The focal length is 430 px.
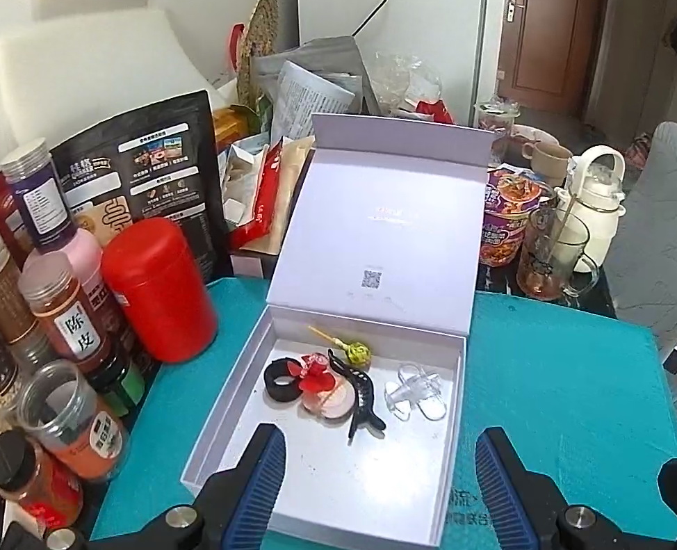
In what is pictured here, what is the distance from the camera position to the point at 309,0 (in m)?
0.92

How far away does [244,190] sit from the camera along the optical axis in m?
0.55

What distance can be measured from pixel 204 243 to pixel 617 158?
23.22 inches

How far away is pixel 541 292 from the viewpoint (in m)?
0.54

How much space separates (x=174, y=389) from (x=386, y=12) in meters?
0.93

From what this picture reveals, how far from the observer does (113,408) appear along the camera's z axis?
0.41 m

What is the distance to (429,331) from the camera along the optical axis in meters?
0.43

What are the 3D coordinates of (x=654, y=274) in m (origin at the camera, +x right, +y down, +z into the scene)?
(0.611, -0.019, 0.666)

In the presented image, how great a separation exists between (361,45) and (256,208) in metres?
0.67

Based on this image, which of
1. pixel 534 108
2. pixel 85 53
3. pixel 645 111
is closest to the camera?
pixel 85 53

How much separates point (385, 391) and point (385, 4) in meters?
0.90

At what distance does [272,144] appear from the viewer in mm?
697

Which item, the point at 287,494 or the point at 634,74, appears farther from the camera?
the point at 634,74

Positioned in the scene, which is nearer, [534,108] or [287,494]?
[287,494]

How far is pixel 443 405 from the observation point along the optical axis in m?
0.42

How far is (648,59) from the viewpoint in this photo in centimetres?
208.5

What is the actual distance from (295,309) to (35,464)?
319mm

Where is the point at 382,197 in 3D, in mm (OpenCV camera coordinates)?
(51, -93, 500)

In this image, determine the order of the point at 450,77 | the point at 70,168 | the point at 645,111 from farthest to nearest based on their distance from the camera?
the point at 645,111 > the point at 450,77 > the point at 70,168

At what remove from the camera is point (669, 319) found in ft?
1.94

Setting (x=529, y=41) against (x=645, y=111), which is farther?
(x=529, y=41)

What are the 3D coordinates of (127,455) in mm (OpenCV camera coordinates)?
(-230, 184, 386)

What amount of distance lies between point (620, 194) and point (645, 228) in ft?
1.19
